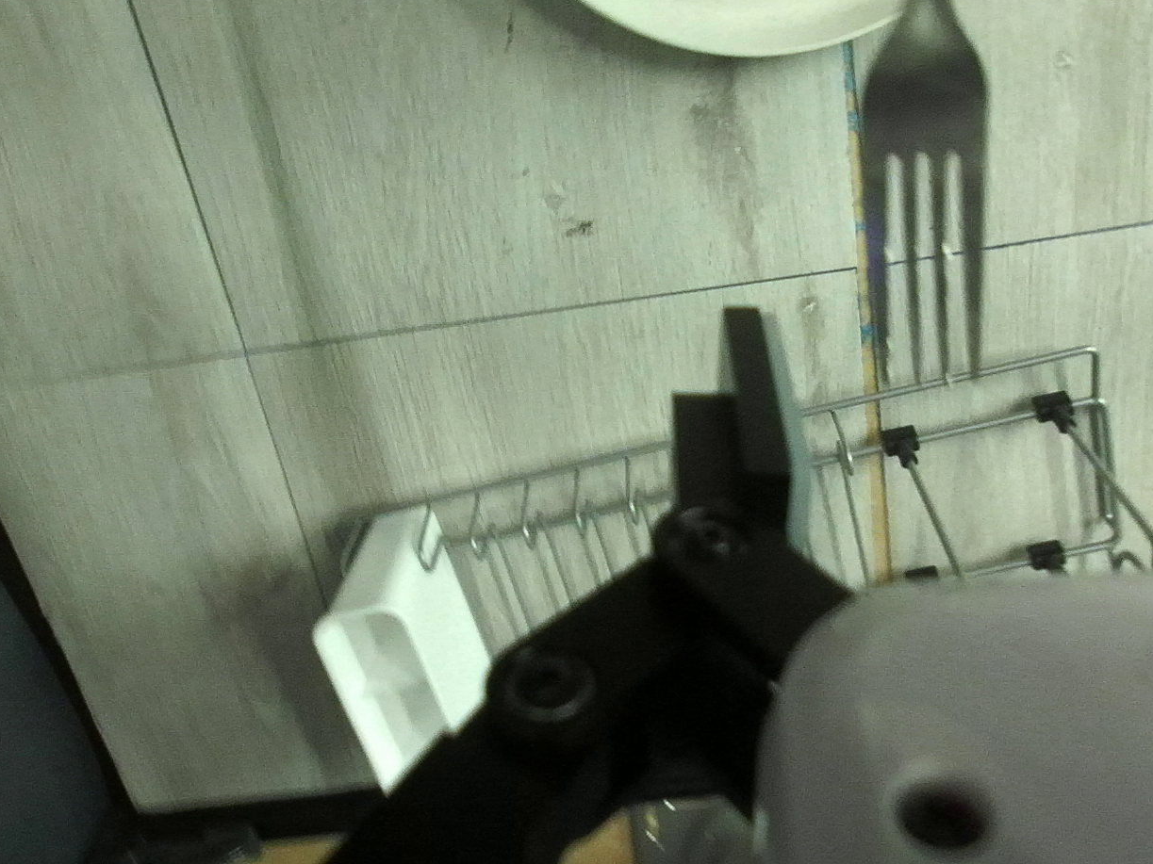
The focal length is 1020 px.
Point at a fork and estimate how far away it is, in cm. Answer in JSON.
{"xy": [925, 99], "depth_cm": 46.6}
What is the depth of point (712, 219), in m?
0.488
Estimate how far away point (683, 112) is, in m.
0.467
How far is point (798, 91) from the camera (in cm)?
46.4
